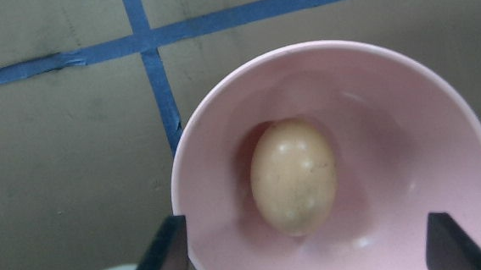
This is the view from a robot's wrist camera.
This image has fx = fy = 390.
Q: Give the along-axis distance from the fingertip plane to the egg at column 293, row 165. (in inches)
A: 1.0 inches more.
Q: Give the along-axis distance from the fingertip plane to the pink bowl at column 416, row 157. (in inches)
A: 1.4 inches more.
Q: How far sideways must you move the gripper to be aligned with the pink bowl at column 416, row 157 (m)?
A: Around 0.058 metres right.
